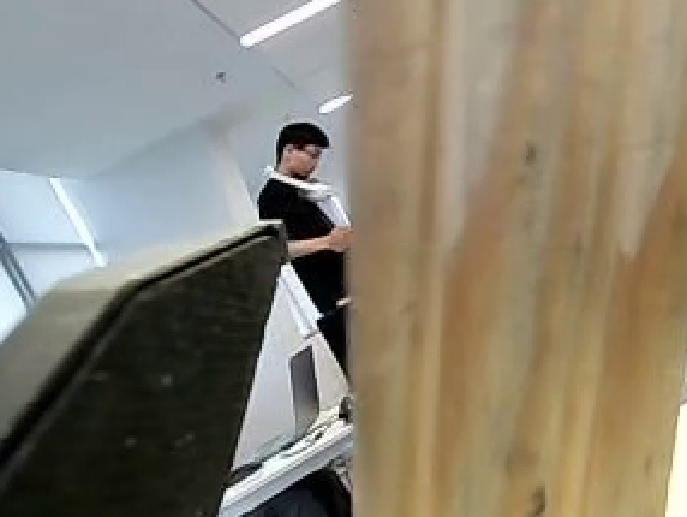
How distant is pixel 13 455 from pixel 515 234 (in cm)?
5.0

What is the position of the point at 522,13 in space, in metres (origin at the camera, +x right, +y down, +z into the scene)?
(0.018, -0.025, 0.072)

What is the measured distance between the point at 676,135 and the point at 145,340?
0.195 feet

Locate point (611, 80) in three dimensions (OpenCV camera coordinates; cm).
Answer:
(2.9, -1.9, 7.5)

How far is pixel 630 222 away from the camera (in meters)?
0.080

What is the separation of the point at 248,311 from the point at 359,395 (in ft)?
0.062

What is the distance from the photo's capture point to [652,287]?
0.082 m

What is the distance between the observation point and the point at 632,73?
74 millimetres

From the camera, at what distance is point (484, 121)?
0.253ft

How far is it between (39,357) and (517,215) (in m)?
0.048

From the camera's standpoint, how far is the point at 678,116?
0.076 metres

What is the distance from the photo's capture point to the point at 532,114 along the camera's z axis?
77mm

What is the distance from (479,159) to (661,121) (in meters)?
0.021

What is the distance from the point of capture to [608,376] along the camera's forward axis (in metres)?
0.086

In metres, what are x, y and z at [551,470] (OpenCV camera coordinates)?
(0.026, 0.027, 0.091)

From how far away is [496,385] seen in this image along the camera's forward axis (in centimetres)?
8.8

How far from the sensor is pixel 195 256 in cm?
9.0
